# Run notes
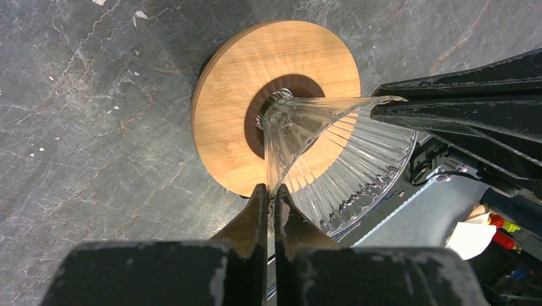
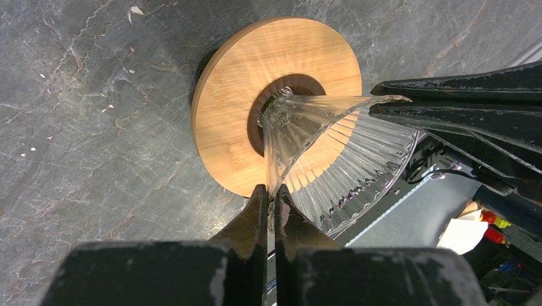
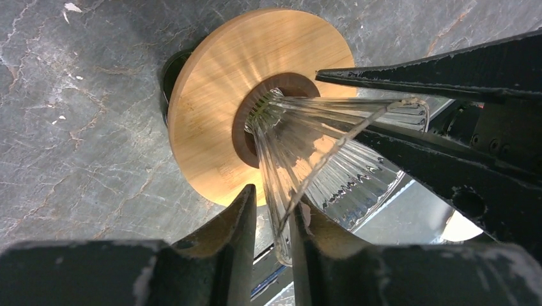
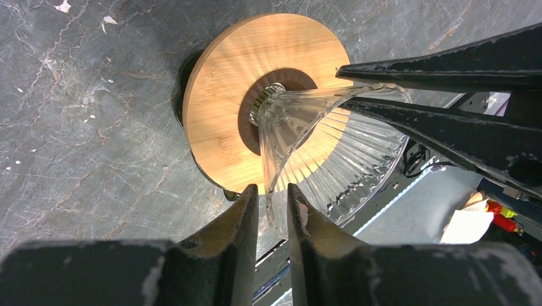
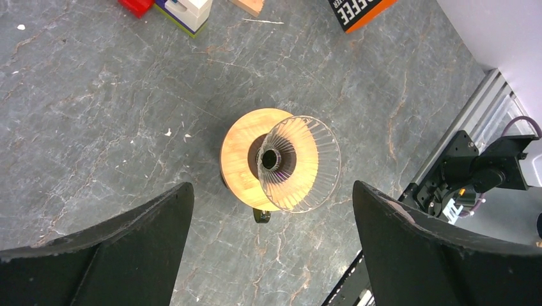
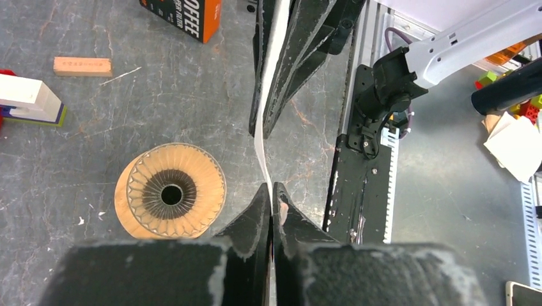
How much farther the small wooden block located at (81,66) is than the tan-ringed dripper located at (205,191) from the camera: 0.078 m.
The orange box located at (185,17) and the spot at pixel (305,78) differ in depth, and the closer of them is the spot at pixel (305,78).
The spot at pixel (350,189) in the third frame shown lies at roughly 0.151 m from the camera.
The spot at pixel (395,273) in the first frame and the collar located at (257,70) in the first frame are 0.138 m apart.
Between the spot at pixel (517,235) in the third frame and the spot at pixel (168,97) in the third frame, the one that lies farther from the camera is the spot at pixel (168,97) in the third frame.
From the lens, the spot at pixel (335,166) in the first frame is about 0.189 m away.
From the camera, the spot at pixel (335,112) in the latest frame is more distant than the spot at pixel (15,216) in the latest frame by 0.193 m.
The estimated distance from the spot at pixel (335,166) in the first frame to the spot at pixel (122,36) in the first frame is 0.177 m.
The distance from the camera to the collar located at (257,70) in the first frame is 0.153 m.
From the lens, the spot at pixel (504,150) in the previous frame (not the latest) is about 0.432 m away.
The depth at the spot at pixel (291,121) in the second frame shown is 0.135 m.
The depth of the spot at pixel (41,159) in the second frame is 0.204 m.
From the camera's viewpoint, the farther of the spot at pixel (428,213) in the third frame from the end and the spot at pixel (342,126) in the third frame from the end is the spot at pixel (428,213) in the third frame from the end.
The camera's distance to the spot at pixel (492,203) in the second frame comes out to 0.672 m.
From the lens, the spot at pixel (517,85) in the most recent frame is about 0.585 m away.
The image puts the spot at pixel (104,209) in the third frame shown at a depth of 0.239 m.
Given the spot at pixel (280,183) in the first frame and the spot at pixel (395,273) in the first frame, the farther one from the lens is the spot at pixel (280,183) in the first frame.
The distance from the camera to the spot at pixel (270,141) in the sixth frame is 0.488 m.
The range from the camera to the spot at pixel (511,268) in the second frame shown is 3.185 m.
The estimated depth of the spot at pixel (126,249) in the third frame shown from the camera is 0.033 m.
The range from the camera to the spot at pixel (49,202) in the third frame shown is 0.214 m.
